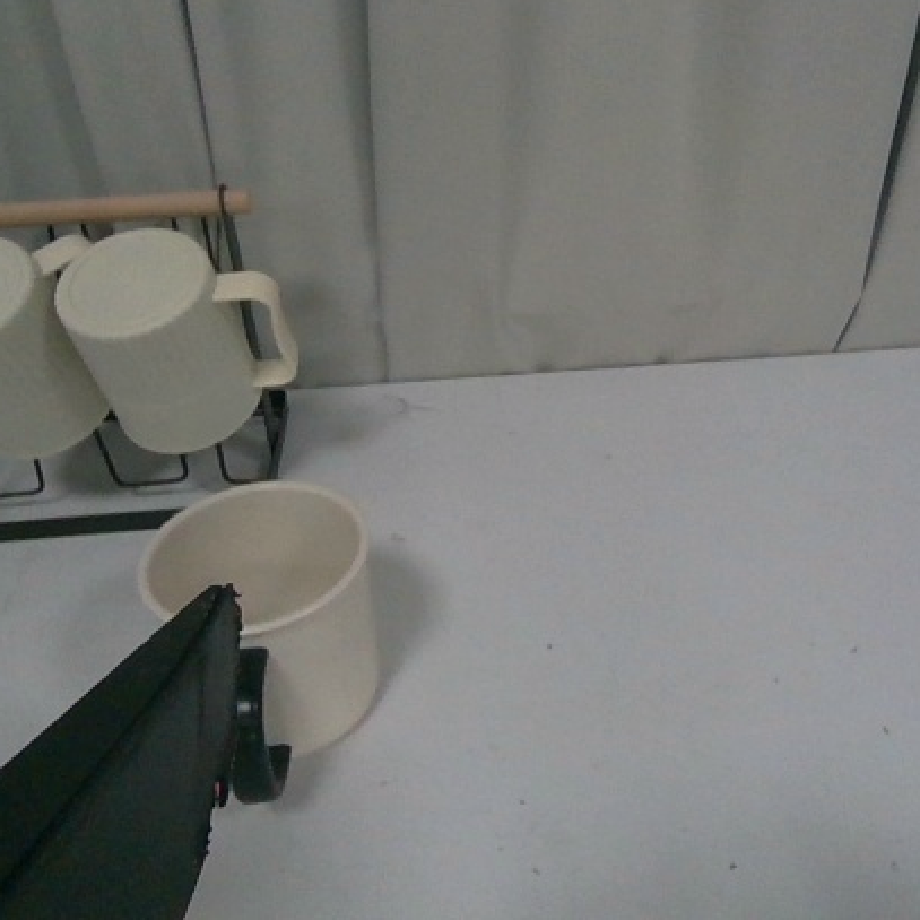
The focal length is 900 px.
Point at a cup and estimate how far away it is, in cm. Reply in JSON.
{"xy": [285, 541], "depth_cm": 42.6}
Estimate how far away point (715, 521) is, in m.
0.514
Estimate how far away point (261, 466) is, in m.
0.554
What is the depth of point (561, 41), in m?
0.503
